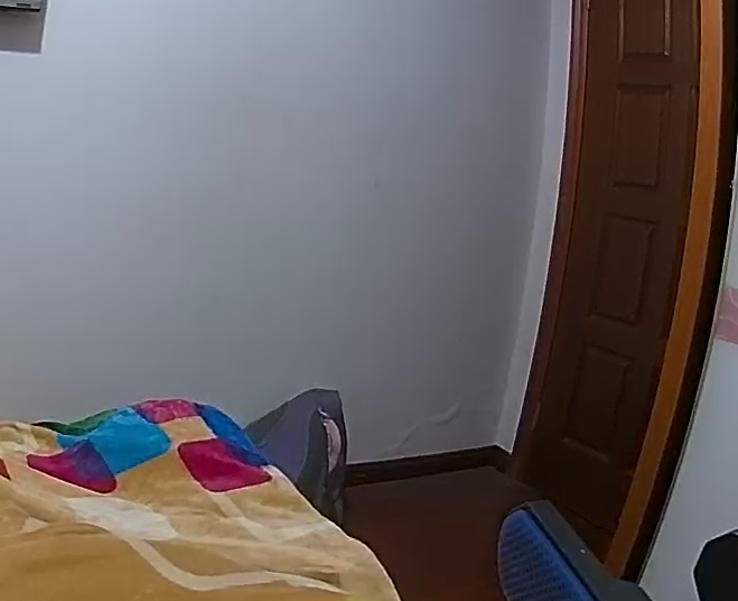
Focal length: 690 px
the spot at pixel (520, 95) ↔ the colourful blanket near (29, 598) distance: 219 cm
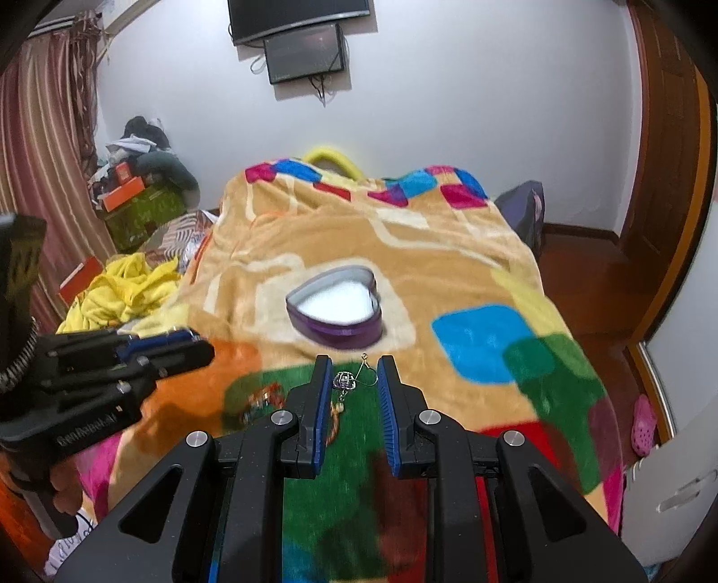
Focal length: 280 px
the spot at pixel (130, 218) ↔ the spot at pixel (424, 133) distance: 176 cm
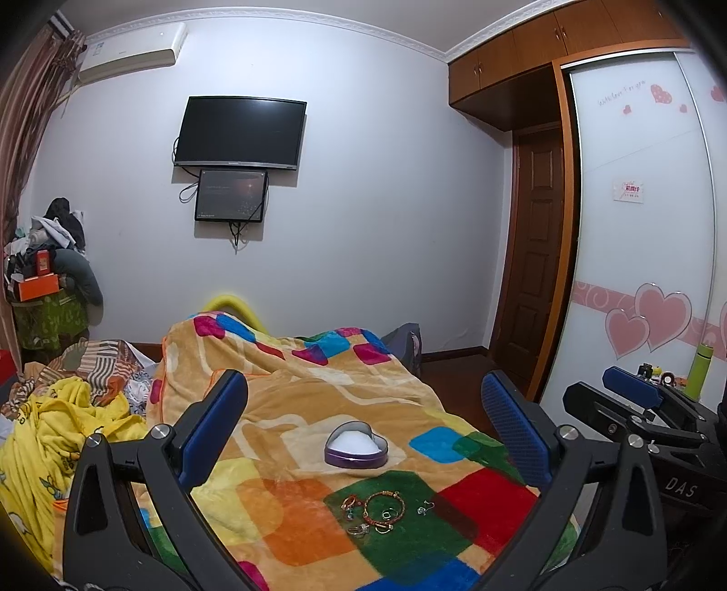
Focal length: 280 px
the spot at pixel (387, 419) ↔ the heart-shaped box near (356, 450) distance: 13 cm
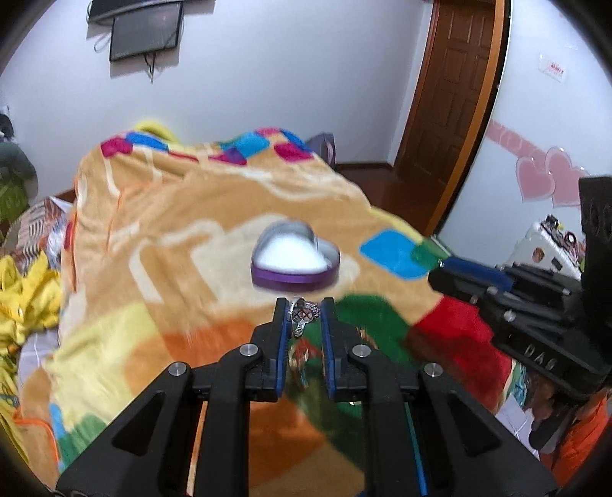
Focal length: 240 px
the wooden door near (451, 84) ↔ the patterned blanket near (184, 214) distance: 204 cm
